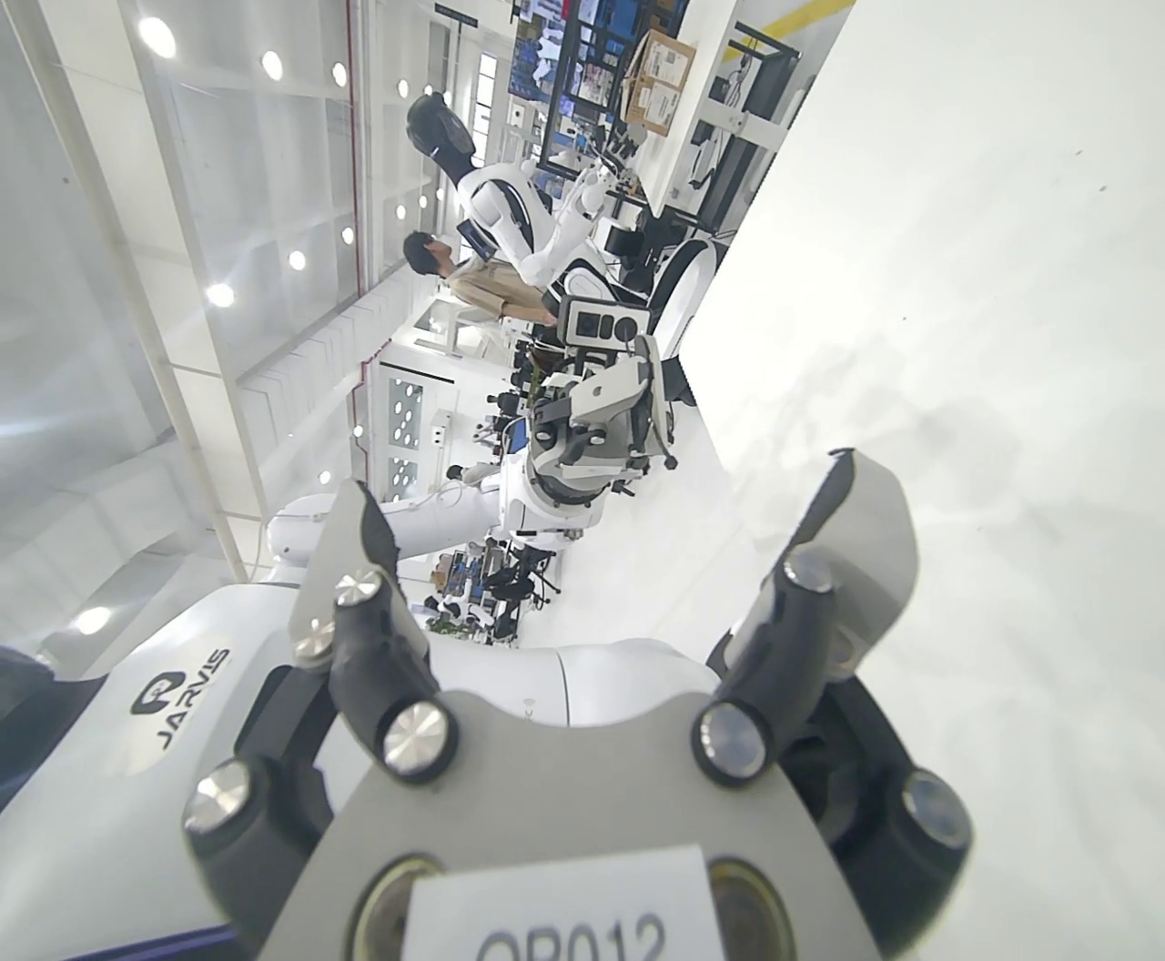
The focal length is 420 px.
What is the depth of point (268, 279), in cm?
396.9
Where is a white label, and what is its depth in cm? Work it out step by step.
Location: (644, 905)
Edge pixels: (410, 903), (712, 903)
Size in the image = 712 - 410 = 302 px
Real size: about 3.2 cm
Distance from the camera = focal length * real size / size in the image = 420 * 3.2 / 302 = 4.5 cm
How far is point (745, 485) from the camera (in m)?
0.384
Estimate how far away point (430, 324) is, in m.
5.621
